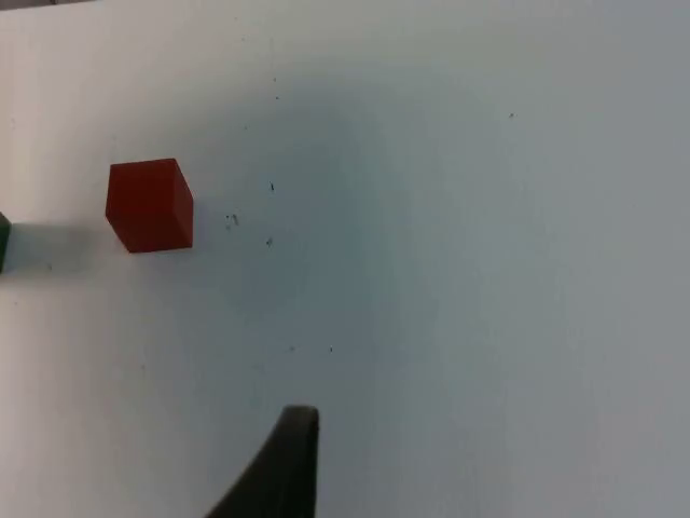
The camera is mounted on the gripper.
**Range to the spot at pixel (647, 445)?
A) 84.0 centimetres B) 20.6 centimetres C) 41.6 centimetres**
C) 41.6 centimetres

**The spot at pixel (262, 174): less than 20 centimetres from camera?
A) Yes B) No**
B) No

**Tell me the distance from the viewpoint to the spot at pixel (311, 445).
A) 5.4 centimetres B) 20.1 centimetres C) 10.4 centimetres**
C) 10.4 centimetres

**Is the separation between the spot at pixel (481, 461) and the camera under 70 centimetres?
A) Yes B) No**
A) Yes

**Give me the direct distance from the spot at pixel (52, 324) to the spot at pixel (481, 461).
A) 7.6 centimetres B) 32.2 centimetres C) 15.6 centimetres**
B) 32.2 centimetres

